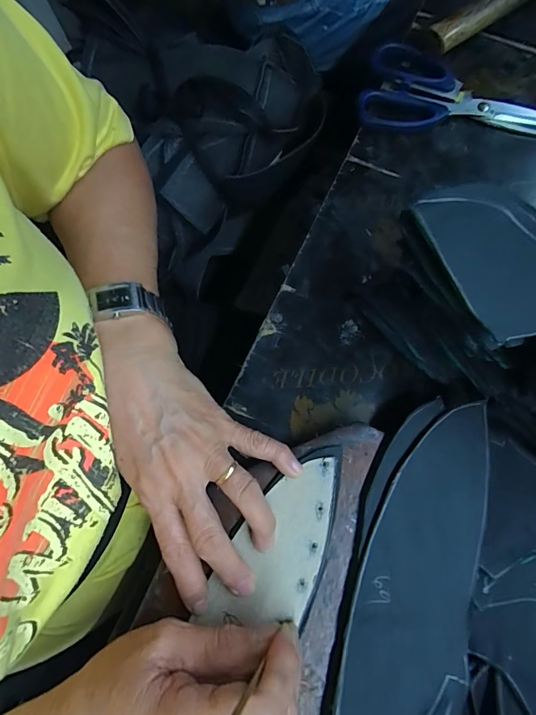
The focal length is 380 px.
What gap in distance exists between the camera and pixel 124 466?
0.230 m

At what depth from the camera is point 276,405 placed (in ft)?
0.954

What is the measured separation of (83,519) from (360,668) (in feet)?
0.606

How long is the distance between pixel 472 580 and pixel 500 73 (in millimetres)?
401

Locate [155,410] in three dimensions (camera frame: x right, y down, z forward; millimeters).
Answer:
(-66, 31, 228)

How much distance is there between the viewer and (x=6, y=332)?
6.75 inches

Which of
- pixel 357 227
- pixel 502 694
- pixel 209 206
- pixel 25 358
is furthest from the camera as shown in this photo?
pixel 209 206

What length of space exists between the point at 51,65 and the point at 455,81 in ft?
1.041

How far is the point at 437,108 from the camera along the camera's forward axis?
0.314m

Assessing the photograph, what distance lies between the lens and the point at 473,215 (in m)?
0.194

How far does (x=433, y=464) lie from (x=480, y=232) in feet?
0.471

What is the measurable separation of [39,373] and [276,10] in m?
0.607

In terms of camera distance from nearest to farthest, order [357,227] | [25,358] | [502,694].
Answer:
[25,358]
[502,694]
[357,227]

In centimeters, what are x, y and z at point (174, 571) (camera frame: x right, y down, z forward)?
(-5.4, 12.5, 23.2)

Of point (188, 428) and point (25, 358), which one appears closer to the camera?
point (25, 358)

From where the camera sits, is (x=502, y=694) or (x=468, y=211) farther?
(x=502, y=694)

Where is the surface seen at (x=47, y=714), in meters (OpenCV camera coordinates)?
(-0.109, 0.177, 0.201)

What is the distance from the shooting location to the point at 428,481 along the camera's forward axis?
24.2cm

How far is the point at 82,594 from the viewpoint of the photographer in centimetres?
28.6

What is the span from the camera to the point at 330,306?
0.986 ft

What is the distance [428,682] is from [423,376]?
18.4 cm

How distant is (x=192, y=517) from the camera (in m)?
0.222
